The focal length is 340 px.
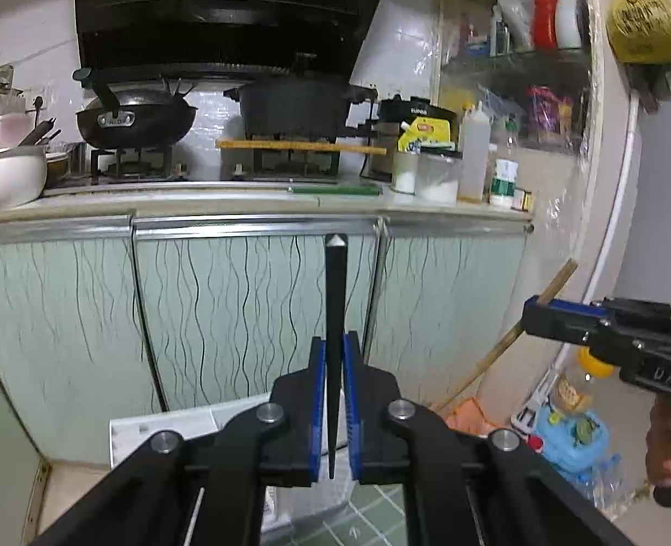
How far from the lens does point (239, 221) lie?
540 mm

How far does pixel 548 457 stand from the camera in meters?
0.671

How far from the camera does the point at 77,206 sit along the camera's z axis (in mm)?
435

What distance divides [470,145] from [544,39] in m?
0.431

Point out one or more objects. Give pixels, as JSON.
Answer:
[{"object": "black chopstick", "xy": [335, 319]}]

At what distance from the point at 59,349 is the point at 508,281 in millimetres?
1059

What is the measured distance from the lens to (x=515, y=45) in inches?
28.84

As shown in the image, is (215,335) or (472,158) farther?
(472,158)

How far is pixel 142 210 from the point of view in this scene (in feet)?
1.589

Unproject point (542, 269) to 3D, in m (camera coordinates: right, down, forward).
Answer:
(0.521, -0.005, 0.731)

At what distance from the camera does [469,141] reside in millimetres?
719

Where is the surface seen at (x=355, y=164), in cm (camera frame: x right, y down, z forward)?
(6.9, -37.0, 111.2)

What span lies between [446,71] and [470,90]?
6.41 inches

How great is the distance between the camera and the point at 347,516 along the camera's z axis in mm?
354

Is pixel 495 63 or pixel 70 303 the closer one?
pixel 70 303

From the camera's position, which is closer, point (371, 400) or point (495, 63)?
point (371, 400)

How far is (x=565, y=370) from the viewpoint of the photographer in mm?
768

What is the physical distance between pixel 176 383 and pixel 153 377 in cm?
5.0
